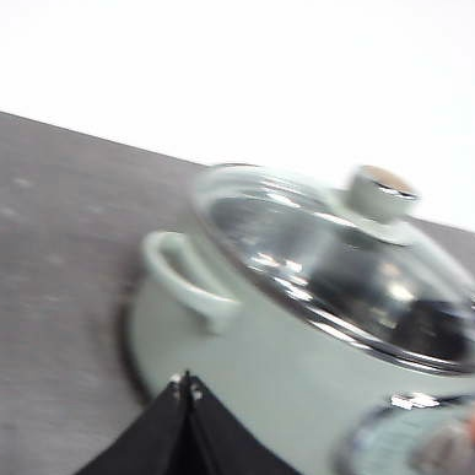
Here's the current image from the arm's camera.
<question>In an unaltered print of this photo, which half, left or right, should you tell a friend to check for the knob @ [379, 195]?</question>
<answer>right</answer>
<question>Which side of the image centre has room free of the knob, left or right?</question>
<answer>left</answer>
